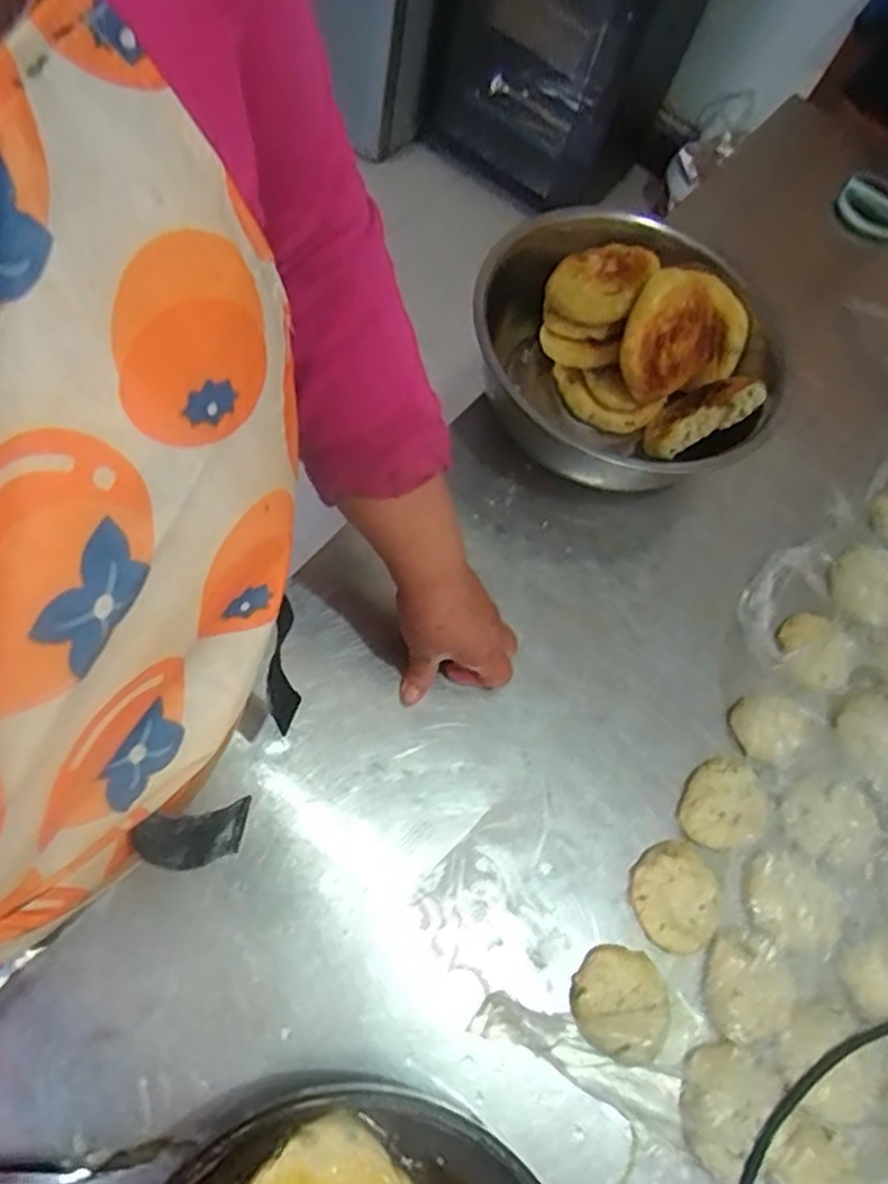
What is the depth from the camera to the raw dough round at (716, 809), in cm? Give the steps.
Edges: (722, 757), (722, 851)
Physical size across the view: about 7.3 cm
Size in the image = 851 - 757 = 94 px
Focal length: about 730 px
Distance = focal length * physical size / size in the image = 730 * 7.3 / 94 = 56.7 cm
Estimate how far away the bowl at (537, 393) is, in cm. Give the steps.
Edges: (479, 349), (783, 351)
Physical size across the view: about 28.6 cm
Size in the image = sqrt((783 - 479)^2 + (351 - 349)^2) = 304 px
Distance = focal length * physical size / size in the image = 730 * 28.6 / 304 = 68.7 cm
